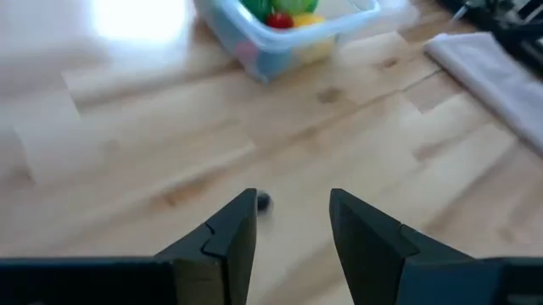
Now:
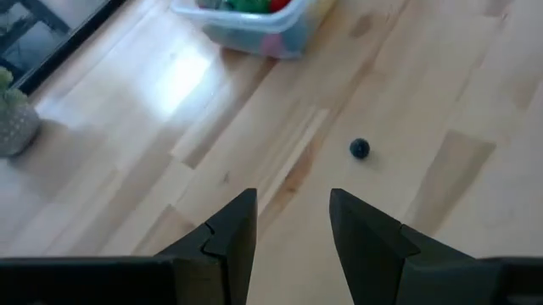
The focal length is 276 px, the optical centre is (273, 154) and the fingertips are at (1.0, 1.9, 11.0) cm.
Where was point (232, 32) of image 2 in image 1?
[218, 11]
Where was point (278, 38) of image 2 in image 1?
[256, 52]
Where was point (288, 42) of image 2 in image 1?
[262, 62]
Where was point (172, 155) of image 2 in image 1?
[65, 83]
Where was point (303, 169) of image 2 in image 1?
[194, 189]
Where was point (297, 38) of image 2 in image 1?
[273, 65]
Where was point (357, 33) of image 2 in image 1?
[321, 98]
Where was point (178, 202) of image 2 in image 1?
[28, 133]
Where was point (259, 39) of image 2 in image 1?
[238, 39]
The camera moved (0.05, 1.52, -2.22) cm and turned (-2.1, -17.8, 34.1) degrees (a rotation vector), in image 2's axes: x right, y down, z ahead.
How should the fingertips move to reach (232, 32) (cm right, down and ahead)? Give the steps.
Match in image 1: (218, 11)
Lens distortion: small
Corrected for the turn = (218, 11) rotated by (2.1, 17.8, -34.1) degrees = (229, 36)
Disparity in y = 36 − 32 = 4 px, too small to triangulate
Estimated depth ≈ 30.1 cm
Right of the camera ≈ -4.6 cm
Down from the camera ≈ -13.4 cm
Offset = (right, down, depth) − fingertips = (-4.6, -13.4, 30.1) − (1.0, 1.9, 11.0) = (-5.6, -15.3, 19.1) cm
Between the fingers? no
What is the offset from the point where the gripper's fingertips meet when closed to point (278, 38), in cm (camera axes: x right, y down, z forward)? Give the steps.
Match in image 1: (256, 52)
Lens distortion: small
Corrected for the turn = (256, 52) rotated by (2.1, 17.8, -34.1) degrees = (279, 44)
Disparity in y = 44 − 38 = 6 px, too small to triangulate
Estimated depth ≈ 27.3 cm
Right of the camera = (x − centre x) × depth ÷ focal length = (278 − 273) × 27.3 ÷ 276 = 0.5 cm
Down from the camera = (y − centre y) × depth ÷ focal length = (38 − 154) × 27.3 ÷ 276 = -11.5 cm
Offset = (right, down, depth) − fingertips = (0.5, -11.5, 27.3) − (1.0, 1.9, 11.0) = (-0.5, -13.4, 16.3) cm
Between the fingers? no
